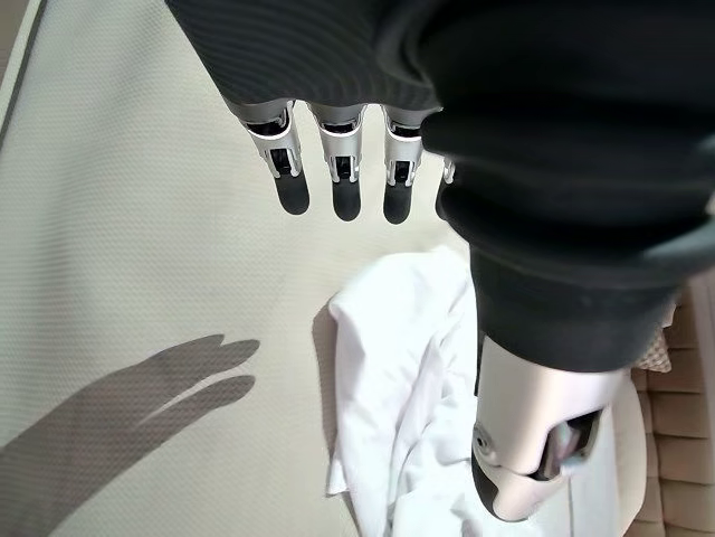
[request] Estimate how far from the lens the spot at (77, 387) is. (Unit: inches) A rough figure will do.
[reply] 8 inches
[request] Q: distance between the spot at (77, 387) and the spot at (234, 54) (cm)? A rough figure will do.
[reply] 22 centimetres
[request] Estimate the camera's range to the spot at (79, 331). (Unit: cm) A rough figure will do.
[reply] 21 centimetres
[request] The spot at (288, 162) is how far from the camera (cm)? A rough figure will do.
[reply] 14 centimetres
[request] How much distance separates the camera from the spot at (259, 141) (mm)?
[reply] 129 millimetres
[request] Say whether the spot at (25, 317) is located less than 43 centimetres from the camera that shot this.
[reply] yes
